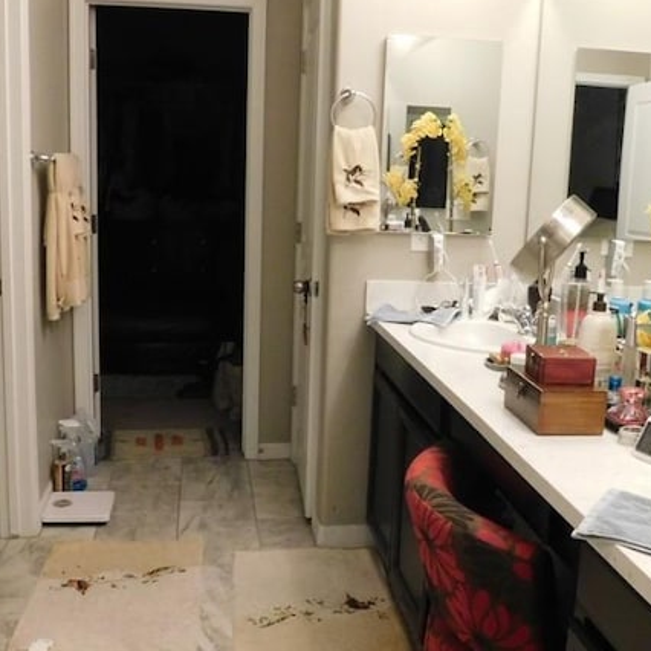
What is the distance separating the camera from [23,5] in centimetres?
289

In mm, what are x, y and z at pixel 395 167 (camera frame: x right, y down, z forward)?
(241, -546, 2921)

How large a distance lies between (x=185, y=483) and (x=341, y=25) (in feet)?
6.61

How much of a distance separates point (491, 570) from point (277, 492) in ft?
7.50

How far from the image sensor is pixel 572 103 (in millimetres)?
2655

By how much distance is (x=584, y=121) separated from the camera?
2572 mm

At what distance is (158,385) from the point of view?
5.30 m

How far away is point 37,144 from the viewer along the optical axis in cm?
317

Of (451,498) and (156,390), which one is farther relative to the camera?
(156,390)

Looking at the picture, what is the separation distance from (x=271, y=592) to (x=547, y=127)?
181cm

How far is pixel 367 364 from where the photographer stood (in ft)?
9.88

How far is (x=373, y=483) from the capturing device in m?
2.96

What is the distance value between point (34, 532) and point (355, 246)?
1581 mm

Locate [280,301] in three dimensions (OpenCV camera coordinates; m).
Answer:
(-0.21, -0.11, 3.94)

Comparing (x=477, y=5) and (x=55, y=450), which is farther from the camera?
(x=55, y=450)

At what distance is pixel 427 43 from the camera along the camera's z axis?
112 inches

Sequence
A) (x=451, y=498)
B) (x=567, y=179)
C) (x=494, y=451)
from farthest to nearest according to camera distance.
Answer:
(x=567, y=179) → (x=494, y=451) → (x=451, y=498)

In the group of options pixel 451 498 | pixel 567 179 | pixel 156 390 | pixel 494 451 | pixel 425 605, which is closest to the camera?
pixel 451 498

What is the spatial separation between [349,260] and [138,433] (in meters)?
1.91

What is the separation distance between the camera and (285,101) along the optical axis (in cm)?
379

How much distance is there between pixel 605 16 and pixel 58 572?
247 cm

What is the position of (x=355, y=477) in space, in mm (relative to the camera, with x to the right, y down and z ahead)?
(110, 561, 3111)
